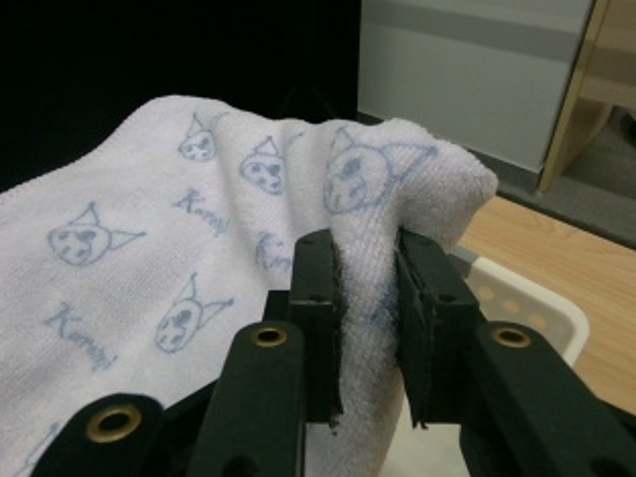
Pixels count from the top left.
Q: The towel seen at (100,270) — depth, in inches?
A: Approx. 5.3 in.
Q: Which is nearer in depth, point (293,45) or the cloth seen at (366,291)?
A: The cloth seen at (366,291).
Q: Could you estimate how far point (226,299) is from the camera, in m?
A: Approx. 0.121 m.
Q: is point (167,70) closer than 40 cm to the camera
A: No.
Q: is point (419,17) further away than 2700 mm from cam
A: No.
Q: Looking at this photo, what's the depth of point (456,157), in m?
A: Approx. 0.098 m.
